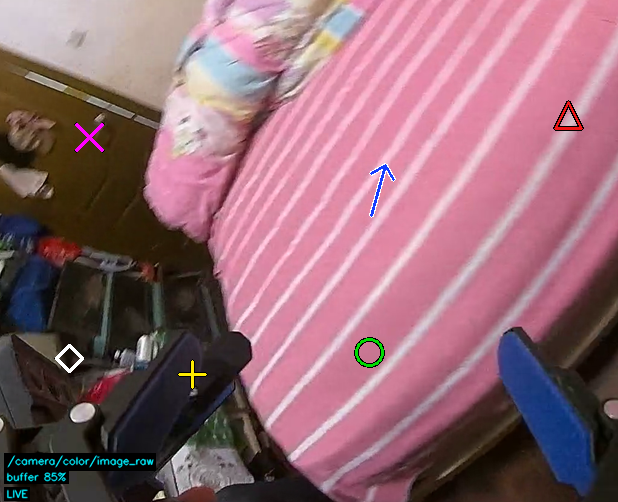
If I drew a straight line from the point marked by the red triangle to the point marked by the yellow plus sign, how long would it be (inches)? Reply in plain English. The vector from the point marked by the red triangle to the point marked by the yellow plus sign has a length of 14.9 inches.
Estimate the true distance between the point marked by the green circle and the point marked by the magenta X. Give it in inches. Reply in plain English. The distance from the point marked by the green circle to the point marked by the magenta X is 72.6 inches.
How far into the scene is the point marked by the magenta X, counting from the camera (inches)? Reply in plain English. The range from the camera to the point marked by the magenta X is 64.1 inches.
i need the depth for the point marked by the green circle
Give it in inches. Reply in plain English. The range from the camera to the point marked by the green circle is 17.2 inches.
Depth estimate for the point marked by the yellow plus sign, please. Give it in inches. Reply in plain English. The point marked by the yellow plus sign is at a depth of 4.2 inches.
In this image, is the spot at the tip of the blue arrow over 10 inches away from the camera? yes
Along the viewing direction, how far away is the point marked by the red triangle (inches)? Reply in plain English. The point marked by the red triangle sits 11.1 inches from the camera.
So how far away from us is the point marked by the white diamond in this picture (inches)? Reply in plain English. Looking through the camera, the point marked by the white diamond is about 55.0 inches away.
